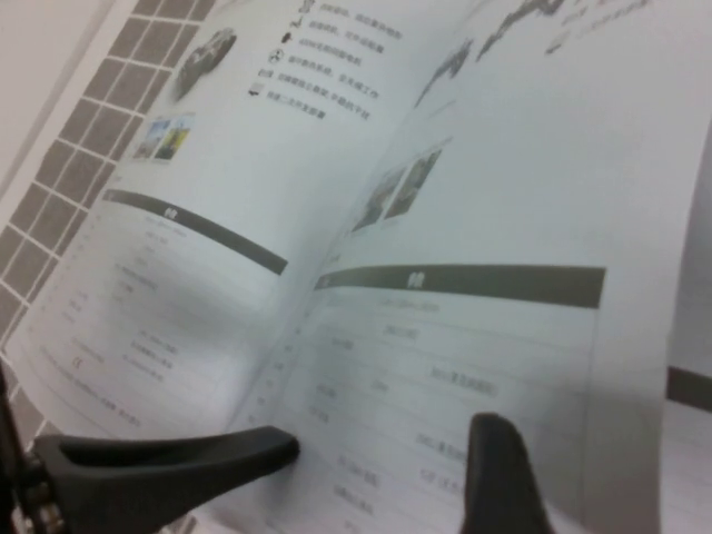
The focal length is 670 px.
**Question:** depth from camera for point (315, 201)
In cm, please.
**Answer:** Roughly 31.7 centimeters.

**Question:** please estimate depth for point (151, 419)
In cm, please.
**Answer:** Roughly 30.6 centimeters.

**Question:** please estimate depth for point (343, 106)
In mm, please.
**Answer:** Roughly 324 millimeters.

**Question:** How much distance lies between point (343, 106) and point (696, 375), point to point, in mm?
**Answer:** Roughly 195 millimeters.

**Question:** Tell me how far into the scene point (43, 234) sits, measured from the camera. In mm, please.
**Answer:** Roughly 487 millimeters.

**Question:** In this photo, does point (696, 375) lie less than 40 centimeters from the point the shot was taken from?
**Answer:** Yes.

